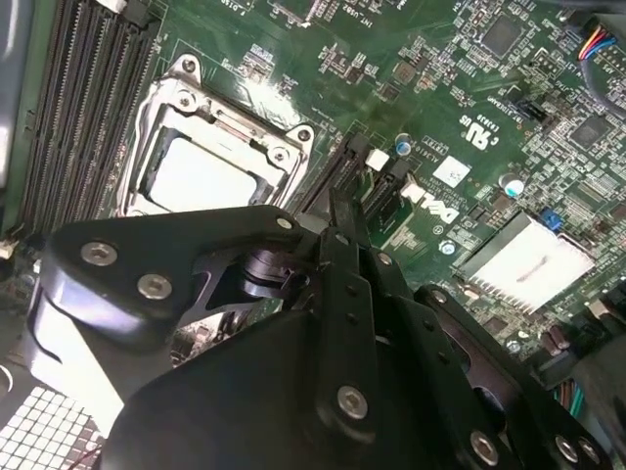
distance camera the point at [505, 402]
~3.8 inches

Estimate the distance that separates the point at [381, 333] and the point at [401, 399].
~1.0 inches

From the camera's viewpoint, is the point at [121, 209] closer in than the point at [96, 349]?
No

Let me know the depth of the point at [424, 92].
~6.3 inches

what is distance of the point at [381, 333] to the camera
~4.1 inches

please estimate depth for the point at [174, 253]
~3.3 inches

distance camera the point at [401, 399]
~3.1 inches

